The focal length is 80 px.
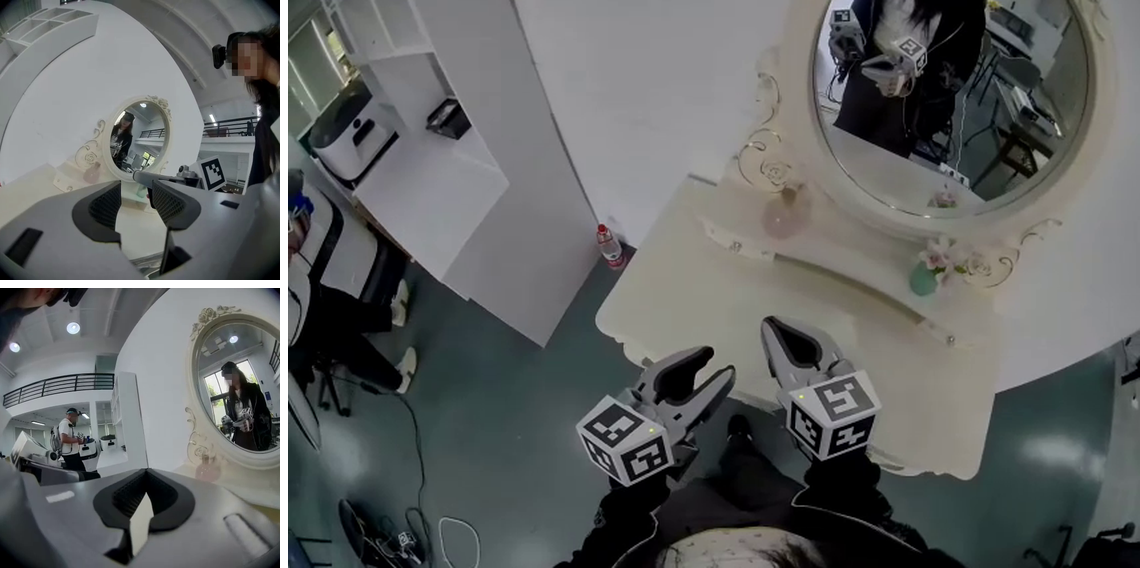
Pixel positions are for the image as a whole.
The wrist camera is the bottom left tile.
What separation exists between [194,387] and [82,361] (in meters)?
4.93

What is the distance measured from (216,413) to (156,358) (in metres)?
0.63

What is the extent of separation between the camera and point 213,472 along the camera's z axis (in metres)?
0.26

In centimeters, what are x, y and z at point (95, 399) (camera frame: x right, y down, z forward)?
(-166.7, -104.4, 277.1)

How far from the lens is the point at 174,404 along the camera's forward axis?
0.47 m

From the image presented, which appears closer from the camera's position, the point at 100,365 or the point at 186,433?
the point at 186,433

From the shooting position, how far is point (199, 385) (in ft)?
0.99

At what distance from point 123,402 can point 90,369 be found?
3.75m

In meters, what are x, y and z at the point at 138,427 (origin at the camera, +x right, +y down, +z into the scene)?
(-0.017, -0.010, 0.994)

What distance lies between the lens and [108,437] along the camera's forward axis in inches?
85.42

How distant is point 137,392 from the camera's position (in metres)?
1.02

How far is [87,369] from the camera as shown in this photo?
2.96 metres

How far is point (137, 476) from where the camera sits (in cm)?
9.0

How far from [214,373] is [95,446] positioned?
94.62 inches

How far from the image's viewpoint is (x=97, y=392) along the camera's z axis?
282.4 cm

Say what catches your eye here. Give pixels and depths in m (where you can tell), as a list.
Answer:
- person (73, 438)
- container (208, 468): 0.274 m

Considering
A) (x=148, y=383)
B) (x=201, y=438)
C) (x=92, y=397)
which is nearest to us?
(x=201, y=438)

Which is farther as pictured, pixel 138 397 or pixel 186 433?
pixel 138 397
